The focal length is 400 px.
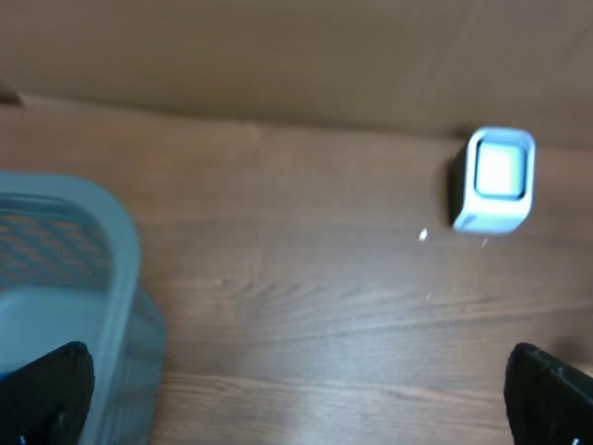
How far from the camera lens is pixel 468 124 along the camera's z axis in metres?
0.62

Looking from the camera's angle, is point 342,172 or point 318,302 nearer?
point 318,302

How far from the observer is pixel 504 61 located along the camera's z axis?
1.640ft

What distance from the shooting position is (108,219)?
0.27 m

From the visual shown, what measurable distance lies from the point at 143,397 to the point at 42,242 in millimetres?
177

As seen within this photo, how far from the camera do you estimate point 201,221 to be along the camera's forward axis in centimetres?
57.0

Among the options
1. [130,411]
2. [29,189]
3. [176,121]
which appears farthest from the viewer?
[176,121]

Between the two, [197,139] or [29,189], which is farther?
[197,139]

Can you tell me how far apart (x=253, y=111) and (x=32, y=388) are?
0.59 m

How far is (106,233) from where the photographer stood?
0.869 ft

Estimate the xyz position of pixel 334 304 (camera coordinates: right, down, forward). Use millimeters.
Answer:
(50, 109, 534)

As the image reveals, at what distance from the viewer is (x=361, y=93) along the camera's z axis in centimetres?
57.2

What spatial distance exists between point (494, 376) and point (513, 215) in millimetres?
507

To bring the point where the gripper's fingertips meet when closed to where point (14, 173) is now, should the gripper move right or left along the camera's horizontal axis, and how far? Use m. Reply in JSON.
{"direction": "left", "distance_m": 0.199}

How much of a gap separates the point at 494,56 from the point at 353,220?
0.898 ft

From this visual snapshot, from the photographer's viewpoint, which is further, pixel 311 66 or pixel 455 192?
pixel 455 192

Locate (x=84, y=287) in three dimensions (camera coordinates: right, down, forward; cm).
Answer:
(-25.3, 7.8, 47.5)

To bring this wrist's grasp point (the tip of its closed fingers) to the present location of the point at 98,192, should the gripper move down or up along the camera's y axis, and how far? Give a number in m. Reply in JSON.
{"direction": "up", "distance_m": 0.055}

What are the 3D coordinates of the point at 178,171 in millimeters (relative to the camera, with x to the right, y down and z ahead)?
(-176, -76, 598)

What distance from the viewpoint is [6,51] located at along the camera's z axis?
1.818 ft

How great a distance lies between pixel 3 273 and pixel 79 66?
308mm

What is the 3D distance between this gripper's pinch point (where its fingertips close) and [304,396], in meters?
0.44

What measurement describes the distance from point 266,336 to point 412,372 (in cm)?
19.0

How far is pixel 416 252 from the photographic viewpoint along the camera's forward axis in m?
0.57

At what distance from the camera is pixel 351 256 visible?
0.56 metres

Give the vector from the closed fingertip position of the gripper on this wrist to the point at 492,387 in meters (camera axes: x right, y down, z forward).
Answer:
(0.046, 0.004, -0.004)

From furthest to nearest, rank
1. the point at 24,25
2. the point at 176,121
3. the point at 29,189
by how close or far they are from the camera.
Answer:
the point at 176,121 > the point at 24,25 > the point at 29,189
